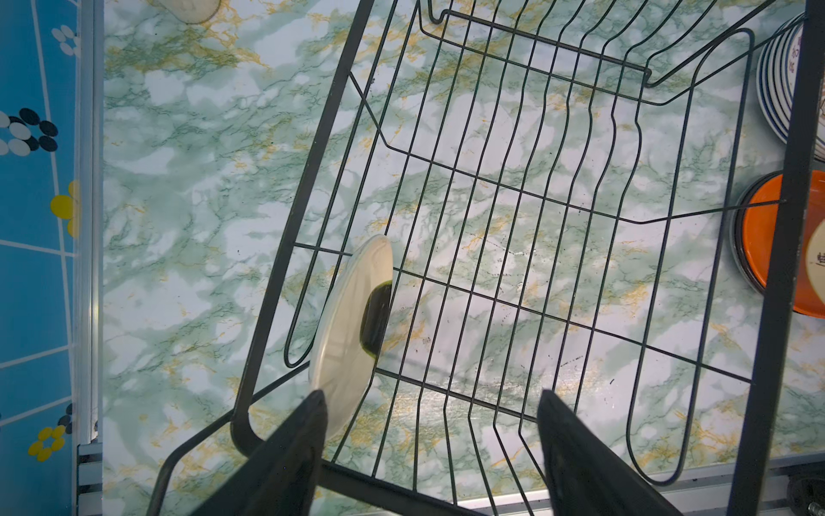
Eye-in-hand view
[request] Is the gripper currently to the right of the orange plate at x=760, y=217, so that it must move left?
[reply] No.
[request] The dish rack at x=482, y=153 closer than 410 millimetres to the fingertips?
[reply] Yes.
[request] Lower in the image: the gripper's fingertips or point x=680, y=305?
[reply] The gripper's fingertips are lower in the image.
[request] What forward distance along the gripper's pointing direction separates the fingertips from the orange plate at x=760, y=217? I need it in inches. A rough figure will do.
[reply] 9 inches more.
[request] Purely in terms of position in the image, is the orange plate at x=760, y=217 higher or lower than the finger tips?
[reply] The orange plate at x=760, y=217 is higher in the image.
